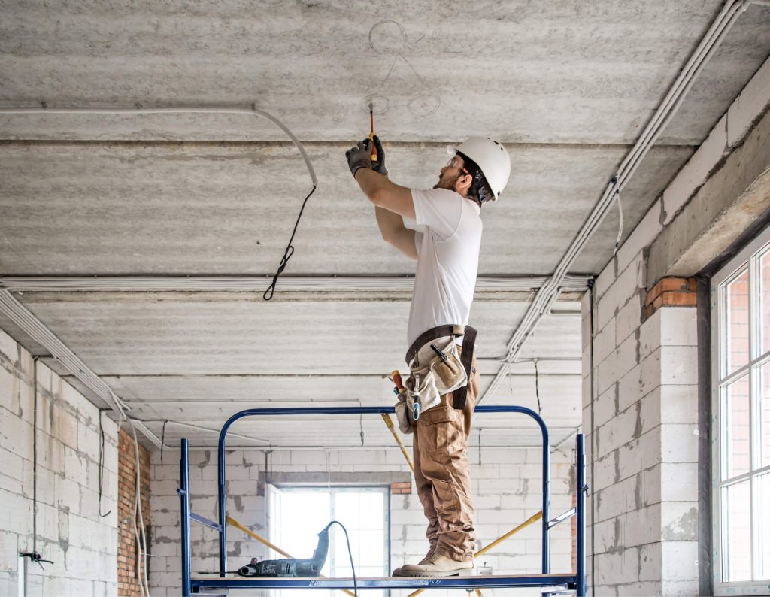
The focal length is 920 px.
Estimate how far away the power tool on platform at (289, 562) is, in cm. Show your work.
Edges: (236, 572), (329, 529)
Real size across the line of sight ≈ 40.1 cm
Apparent size = √((329 − 236)² + (572 − 529)²) = 102 px
Depth = focal length × real size / apparent size = 920 × 40.1 / 102 = 361.7 cm
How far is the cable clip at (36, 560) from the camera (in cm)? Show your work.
Edges: (21, 552), (52, 564)
Real size across the line of sight ≈ 25.5 cm
Apparent size = √((52 − 21)² + (564 − 552)²) = 33 px
Depth = focal length × real size / apparent size = 920 × 25.5 / 33 = 710.9 cm
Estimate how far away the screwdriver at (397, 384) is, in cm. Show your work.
Edges: (394, 370), (400, 394)
Real size across the line of sight ≈ 9.8 cm
Apparent size = √((400 − 394)² + (394 − 370)²) = 25 px
Depth = focal length × real size / apparent size = 920 × 9.8 / 25 = 360.6 cm
